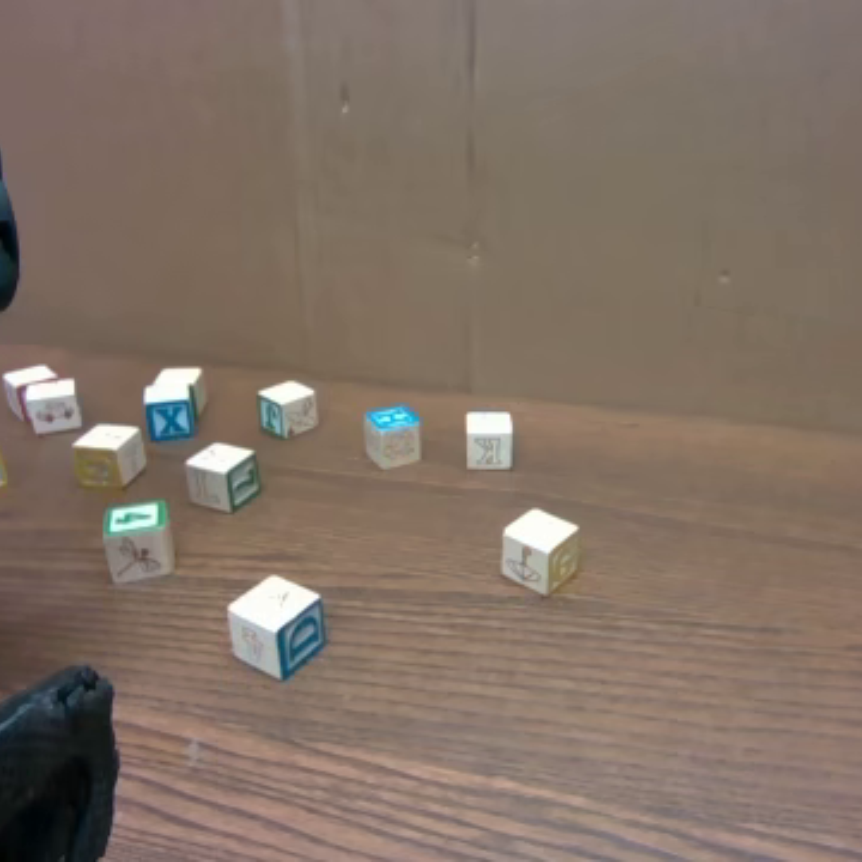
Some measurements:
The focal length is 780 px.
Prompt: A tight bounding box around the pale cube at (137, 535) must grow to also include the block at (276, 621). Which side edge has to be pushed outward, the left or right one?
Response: right

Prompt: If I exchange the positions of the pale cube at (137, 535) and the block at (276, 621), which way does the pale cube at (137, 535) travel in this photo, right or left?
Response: right

